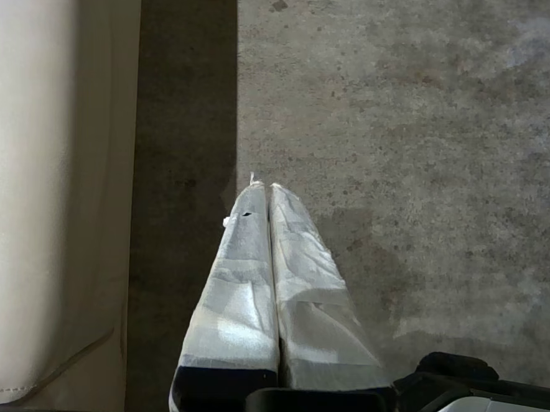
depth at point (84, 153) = 0.214 m.
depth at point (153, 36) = 0.635 m.
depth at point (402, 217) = 0.657 m.
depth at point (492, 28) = 0.724 m.
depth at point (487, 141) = 0.695 m.
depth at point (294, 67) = 0.664 m.
